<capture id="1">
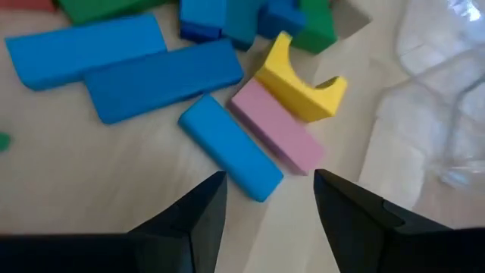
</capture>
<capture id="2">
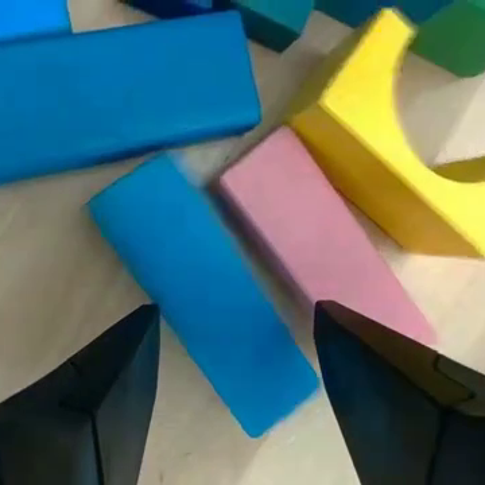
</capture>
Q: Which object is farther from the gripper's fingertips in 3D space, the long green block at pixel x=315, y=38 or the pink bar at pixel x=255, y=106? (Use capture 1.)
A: The long green block
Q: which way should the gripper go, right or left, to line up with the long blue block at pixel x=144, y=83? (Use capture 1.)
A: Left
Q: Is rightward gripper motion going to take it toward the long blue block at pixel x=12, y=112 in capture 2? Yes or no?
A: No
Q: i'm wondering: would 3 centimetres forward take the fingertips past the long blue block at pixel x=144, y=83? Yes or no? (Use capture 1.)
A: No
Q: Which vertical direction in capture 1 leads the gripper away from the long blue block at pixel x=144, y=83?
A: Down
